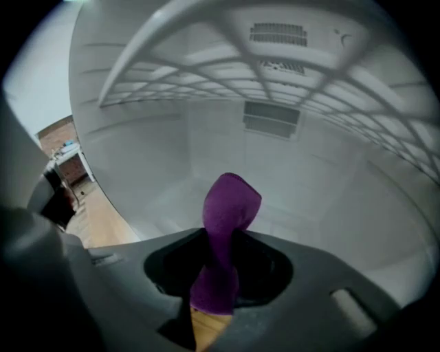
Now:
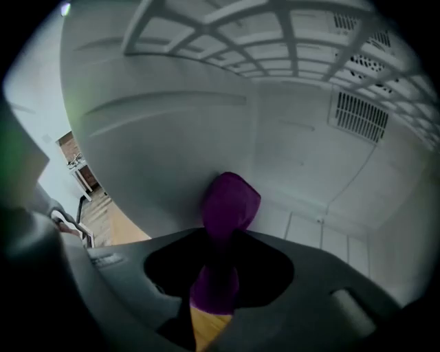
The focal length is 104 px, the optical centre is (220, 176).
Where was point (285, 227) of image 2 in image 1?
hidden
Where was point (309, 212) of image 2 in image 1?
hidden
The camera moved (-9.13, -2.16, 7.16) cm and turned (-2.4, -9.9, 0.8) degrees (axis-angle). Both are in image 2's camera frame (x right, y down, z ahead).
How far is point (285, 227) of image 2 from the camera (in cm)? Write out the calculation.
Same point in image 1: hidden, so can't triangulate
Depth ~ 14.3 cm
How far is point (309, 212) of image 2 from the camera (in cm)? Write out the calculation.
Same point in image 1: hidden, so can't triangulate
Depth ~ 15.2 cm
